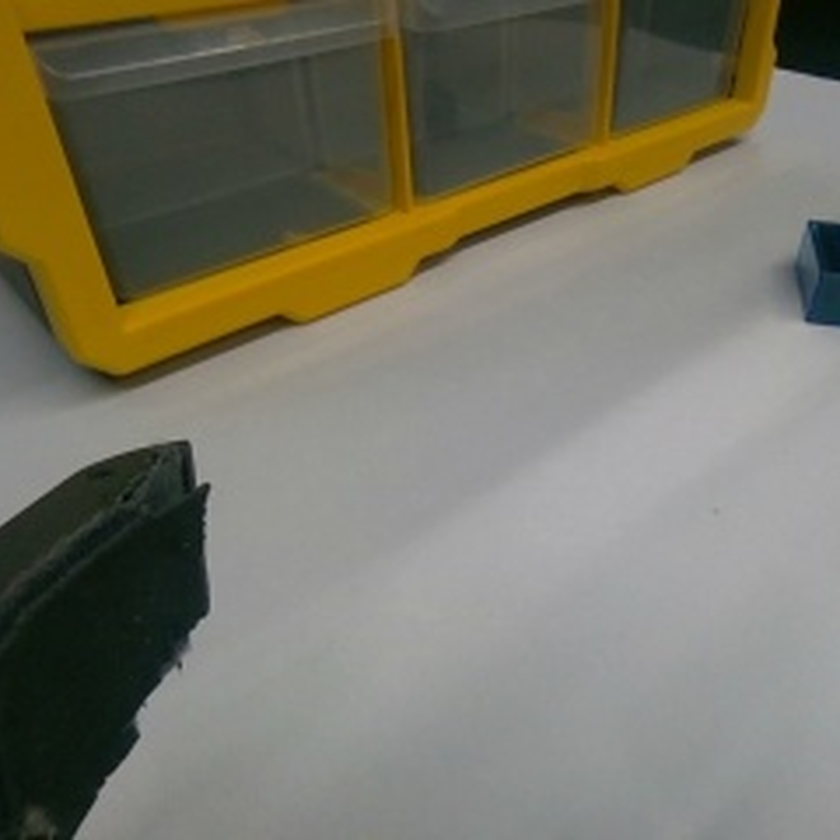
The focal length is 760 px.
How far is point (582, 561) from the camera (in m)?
0.199
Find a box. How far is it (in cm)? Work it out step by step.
Position in the image: (218, 106)
Edges: (75, 171), (381, 69)
Size in pixels = sqrt((381 - 75)^2 + (171 - 69)^2) = 323 px
Actual size ≈ 10.9 cm
Distance from the camera = focal length * actual size / size in pixels = 760 * 10.9 / 323 = 25.6 cm
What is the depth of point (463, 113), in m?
0.306
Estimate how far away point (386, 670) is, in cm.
17.3
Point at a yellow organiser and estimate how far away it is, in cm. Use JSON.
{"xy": [222, 159], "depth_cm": 24.6}
